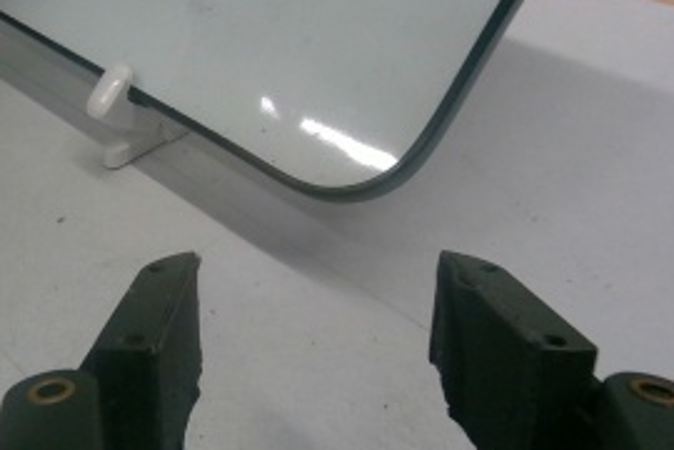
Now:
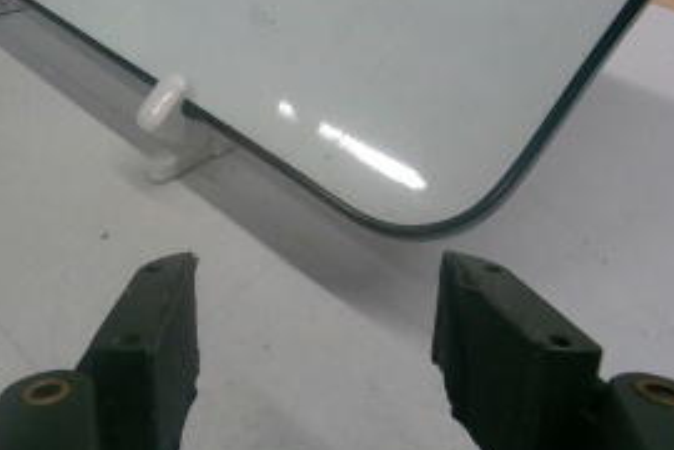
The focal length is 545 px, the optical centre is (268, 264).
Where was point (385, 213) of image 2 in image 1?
[317, 178]
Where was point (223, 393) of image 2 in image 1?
hidden
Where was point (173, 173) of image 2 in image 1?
[127, 159]
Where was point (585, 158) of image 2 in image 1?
[519, 127]
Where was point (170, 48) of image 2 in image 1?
[117, 40]
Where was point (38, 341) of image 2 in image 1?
out of view
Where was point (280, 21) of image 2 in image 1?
[216, 7]
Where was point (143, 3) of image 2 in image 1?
out of view
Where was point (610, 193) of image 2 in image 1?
[542, 158]
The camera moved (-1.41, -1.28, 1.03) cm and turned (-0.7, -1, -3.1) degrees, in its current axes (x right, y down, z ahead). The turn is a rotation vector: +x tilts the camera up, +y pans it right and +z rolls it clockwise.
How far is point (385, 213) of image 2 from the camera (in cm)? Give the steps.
In image 1: (317, 178)
Lens distortion: small
With the camera's turn undone = (317, 178) rotated by (0.7, 1, 3.1) degrees = (331, 174)
Parallax in x = 331 - 385 = -54 px
Pixels from centre = 331 - 268 = 63 px
Depth = (focal length * move right - pixels from centre * move ahead) / parallax = (545 * (-1.41) - 63 * 1.03) / (-54) = (-768.45 - 64.89) / (-54) = -833.34 / (-54) = 15.4 cm
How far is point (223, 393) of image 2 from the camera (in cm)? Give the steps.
In image 1: hidden, so can't triangulate
Depth by eye ≈ 15.4 cm
